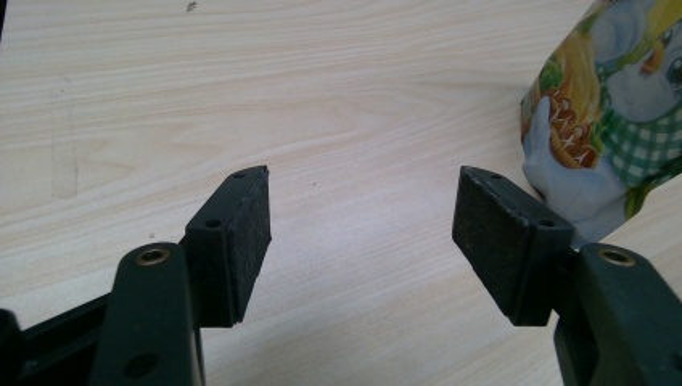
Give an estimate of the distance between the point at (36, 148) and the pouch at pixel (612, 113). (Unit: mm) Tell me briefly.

Approximately 257 mm.

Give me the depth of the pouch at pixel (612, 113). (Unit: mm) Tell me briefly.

It's 147 mm away.

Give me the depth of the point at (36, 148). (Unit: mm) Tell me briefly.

Maybe 160 mm.

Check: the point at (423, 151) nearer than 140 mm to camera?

no

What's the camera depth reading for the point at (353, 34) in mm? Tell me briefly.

The depth is 254 mm.

